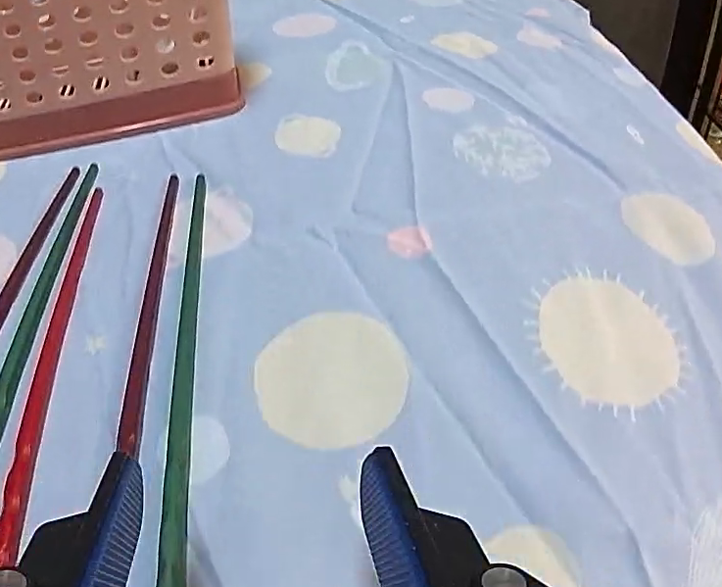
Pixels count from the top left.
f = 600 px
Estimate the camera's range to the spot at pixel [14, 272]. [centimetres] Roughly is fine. 23
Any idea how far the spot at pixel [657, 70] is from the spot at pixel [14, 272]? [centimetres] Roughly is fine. 115
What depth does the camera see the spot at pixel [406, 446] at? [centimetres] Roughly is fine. 19
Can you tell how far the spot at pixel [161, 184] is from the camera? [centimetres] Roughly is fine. 27
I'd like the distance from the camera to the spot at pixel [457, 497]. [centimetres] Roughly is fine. 17
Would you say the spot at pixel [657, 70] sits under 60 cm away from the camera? No.
